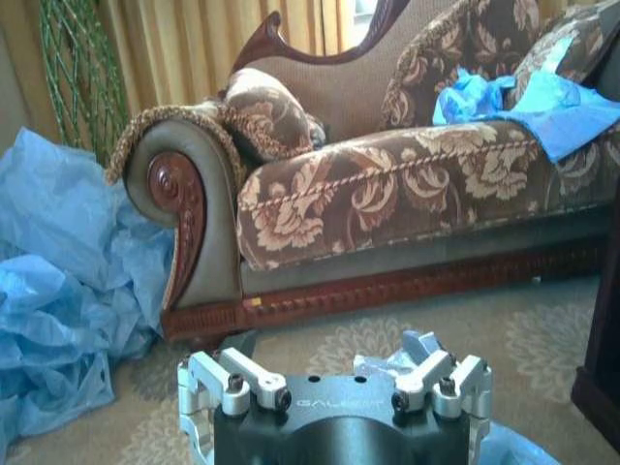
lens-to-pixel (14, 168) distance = 111cm.
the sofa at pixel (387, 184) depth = 90cm.
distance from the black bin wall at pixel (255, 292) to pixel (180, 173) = Black bin wall not found.
